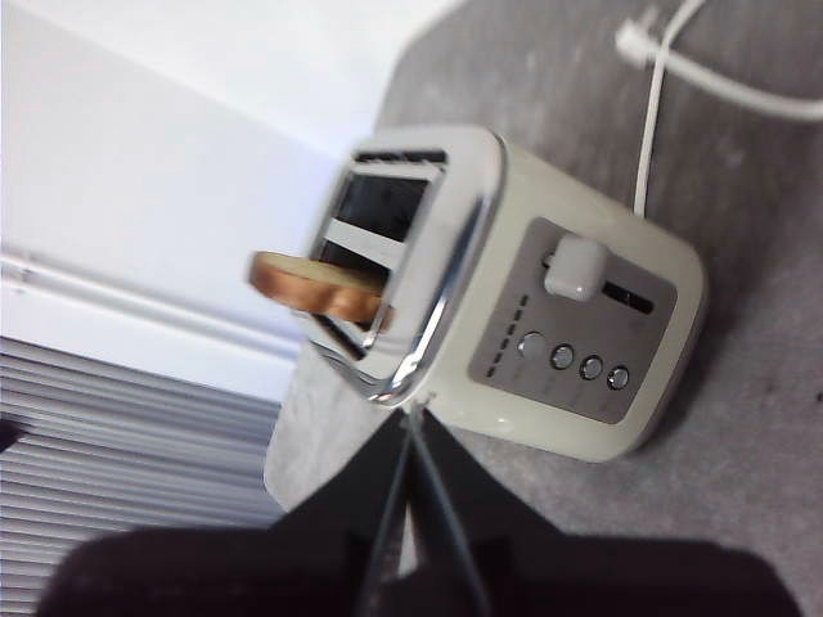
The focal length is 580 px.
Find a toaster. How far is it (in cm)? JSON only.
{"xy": [538, 318], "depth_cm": 27.7}
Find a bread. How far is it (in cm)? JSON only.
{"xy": [301, 283], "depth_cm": 31.5}
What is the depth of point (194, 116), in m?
1.337
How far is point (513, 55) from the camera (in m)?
0.642
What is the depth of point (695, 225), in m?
0.370
